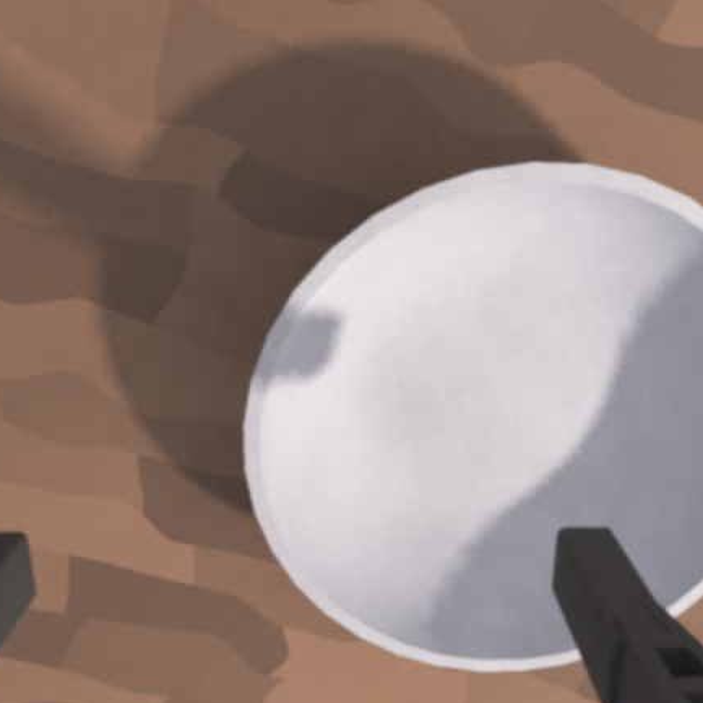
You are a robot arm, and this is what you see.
Operator: Depth to the bowl near x=520, y=408, please.
Robot: Approx. 17 centimeters.
Operator: Estimate the camera's range to the spot at pixel x=442, y=551.
Robot: Approx. 17 centimeters.
Operator: Does the spot at pixel x=268, y=221 appear closer to the camera than the spot at pixel x=570, y=697 in this picture? (Y/N)
Robot: Y.
Operator: Between the spot at pixel x=293, y=258 and the bowl near x=520, y=408, how far is it?
Robot: Approx. 6 centimeters.
